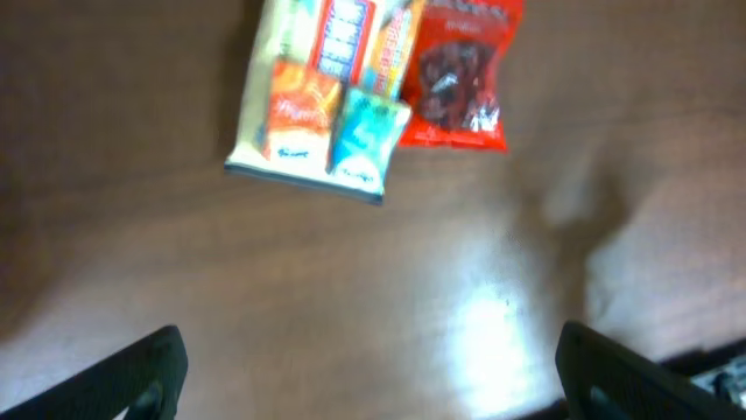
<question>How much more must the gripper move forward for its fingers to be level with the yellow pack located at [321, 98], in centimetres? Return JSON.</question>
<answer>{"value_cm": 22.7}</answer>
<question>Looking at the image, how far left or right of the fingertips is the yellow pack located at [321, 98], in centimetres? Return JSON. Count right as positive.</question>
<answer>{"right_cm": -4.0}</answer>
